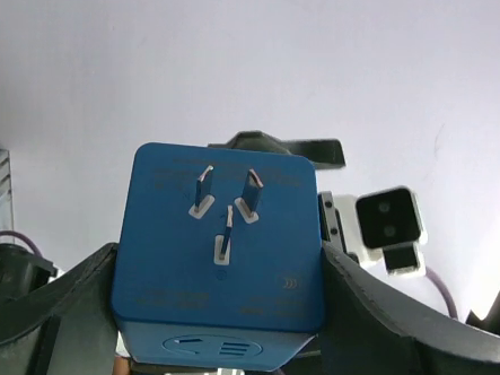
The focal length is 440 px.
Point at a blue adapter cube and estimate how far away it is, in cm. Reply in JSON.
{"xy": [217, 278], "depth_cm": 12.2}
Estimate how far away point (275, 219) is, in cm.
13.3
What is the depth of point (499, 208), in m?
0.805
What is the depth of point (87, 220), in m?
0.799
